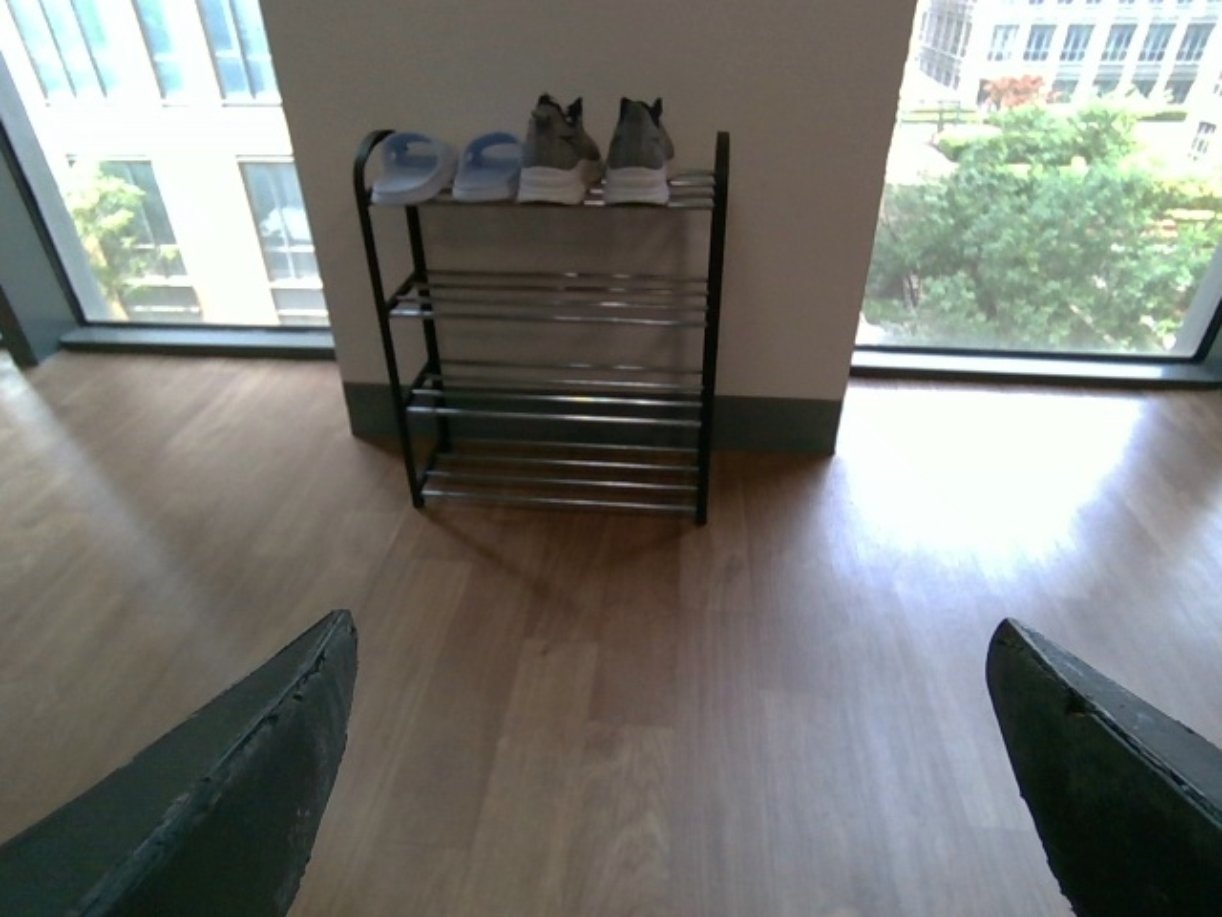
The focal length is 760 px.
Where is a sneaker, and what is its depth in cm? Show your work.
Pixel: (562, 161)
Opposite edges: (559, 202), (564, 110)
Apparent size = sqrt((564 - 559)^2 + (202 - 110)^2) = 92 px
Real size ≈ 12.2 cm
Depth = focal length * real size / apparent size = 760 * 12.2 / 92 = 100.8 cm
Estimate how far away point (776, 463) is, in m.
1.416
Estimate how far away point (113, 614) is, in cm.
108.9
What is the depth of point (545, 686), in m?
0.973
